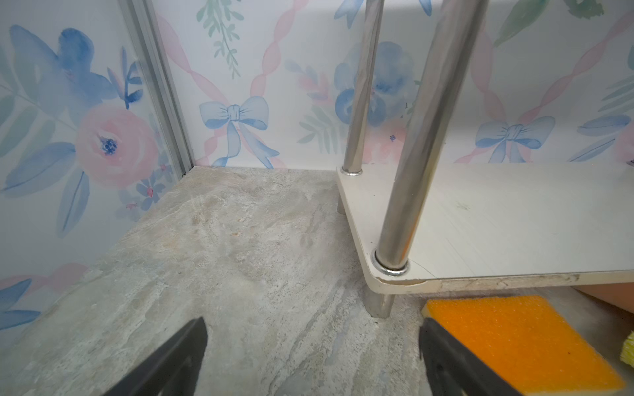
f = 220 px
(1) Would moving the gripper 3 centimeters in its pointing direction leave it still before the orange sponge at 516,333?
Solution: Yes.
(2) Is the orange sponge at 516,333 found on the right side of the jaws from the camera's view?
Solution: Yes.
